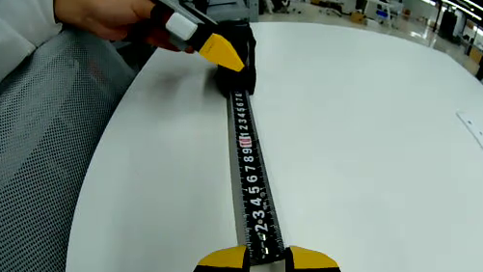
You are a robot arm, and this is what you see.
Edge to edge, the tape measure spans 0.03 m.
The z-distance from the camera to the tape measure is 0.14 m.
